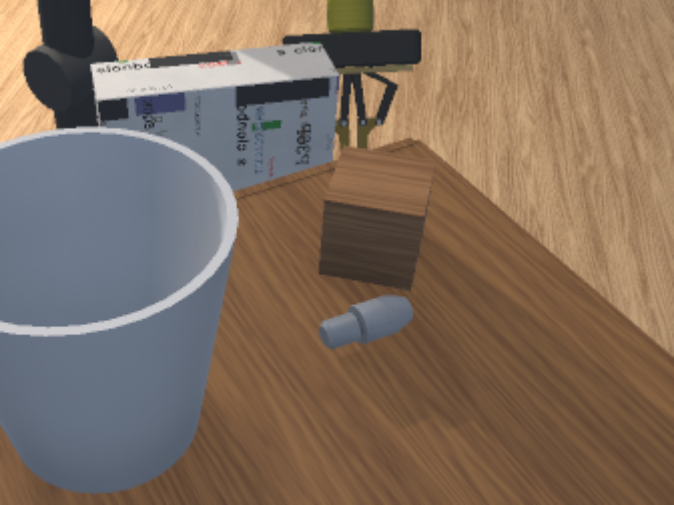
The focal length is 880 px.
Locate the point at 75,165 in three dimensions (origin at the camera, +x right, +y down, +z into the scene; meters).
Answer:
(-0.083, -0.028, 0.276)

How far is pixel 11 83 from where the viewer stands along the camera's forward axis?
4.044 ft

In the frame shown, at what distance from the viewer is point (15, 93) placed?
121.3 cm

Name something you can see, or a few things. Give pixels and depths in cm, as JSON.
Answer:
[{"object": "block", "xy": [376, 217], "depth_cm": 33.5}, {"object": "plug", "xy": [368, 321], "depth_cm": 32.1}, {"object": "cup", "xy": [75, 265], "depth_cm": 29.4}]

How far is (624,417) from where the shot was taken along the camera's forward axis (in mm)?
314

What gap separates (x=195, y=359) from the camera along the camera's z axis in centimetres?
24.9

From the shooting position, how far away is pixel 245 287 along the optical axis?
34.9cm

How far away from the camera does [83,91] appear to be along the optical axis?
976 millimetres

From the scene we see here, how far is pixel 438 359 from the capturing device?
32.8cm

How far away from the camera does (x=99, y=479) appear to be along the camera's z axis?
0.27m

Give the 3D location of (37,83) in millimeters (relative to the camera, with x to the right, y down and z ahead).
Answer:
(-337, -190, 979)
